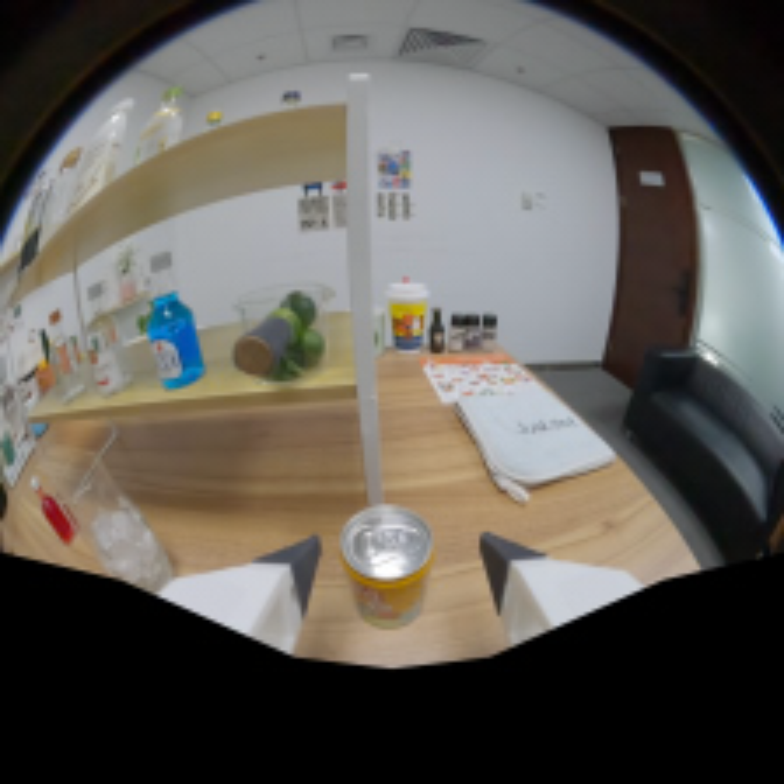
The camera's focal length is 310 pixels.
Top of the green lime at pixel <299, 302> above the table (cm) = 21.2
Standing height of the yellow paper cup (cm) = 14.4
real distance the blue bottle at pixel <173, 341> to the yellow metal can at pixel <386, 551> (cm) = 19.2
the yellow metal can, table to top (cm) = 9.6
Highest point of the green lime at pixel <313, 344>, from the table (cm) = 18.7
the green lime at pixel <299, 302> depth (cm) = 17.4
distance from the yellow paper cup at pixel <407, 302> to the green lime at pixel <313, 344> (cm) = 43.9
